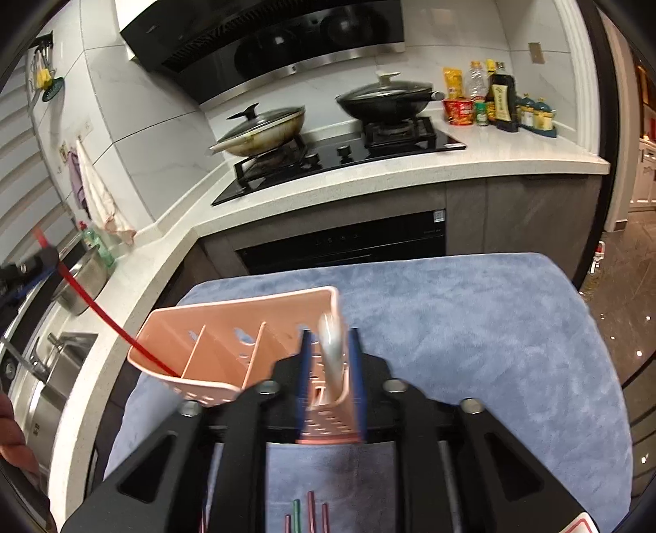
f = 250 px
The distance from the camera to the spot at (489, 90) is 61 cm.
Along the camera's viewing axis, the spot at (388, 197) is 56 cm out.
In camera coordinates, the spot at (324, 458) has a depth of 19 cm.
The image puts the spot at (279, 421) at a depth of 6 cm.
The spot at (255, 316) lies at roughly 17 cm from the camera.
